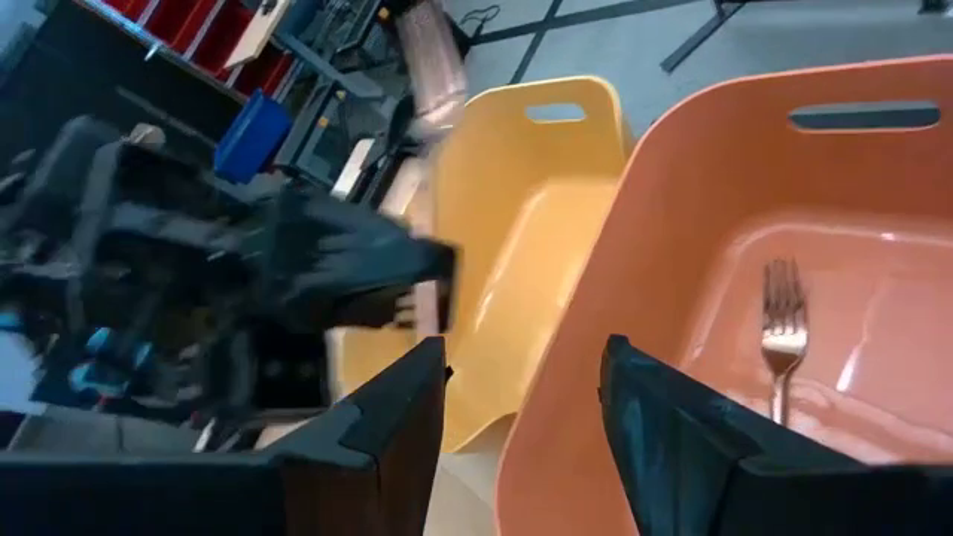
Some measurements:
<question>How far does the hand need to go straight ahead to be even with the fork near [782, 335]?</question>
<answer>0.163 m</answer>
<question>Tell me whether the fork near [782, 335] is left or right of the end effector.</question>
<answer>Right</answer>
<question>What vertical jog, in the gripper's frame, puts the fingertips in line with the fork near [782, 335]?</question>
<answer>0.084 m down</answer>
